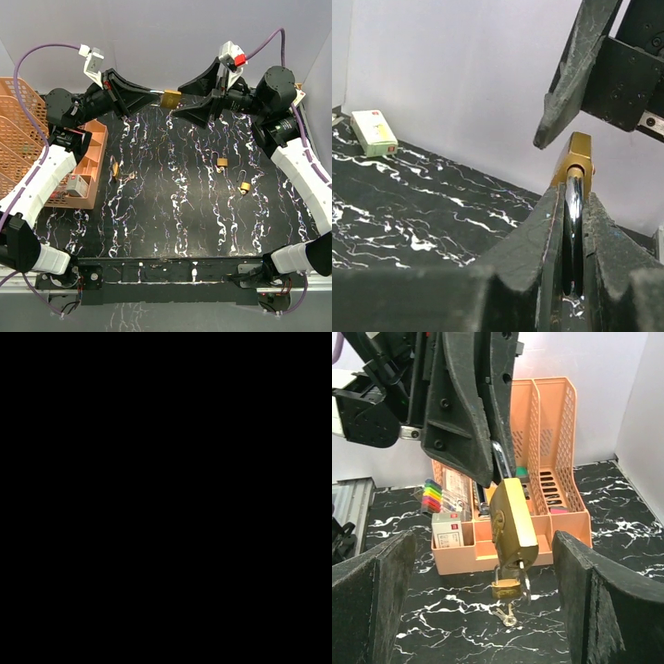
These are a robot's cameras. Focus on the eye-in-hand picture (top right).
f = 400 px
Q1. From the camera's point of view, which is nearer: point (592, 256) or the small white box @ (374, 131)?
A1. Point (592, 256), I think.

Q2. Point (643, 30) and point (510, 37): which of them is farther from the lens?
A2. Point (510, 37) sits farther back.

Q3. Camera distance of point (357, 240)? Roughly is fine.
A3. Roughly 67 cm.

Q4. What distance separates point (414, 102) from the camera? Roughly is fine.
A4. The camera is 89 cm from point (414, 102).

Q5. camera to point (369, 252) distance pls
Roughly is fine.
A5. Somewhere near 65 cm.

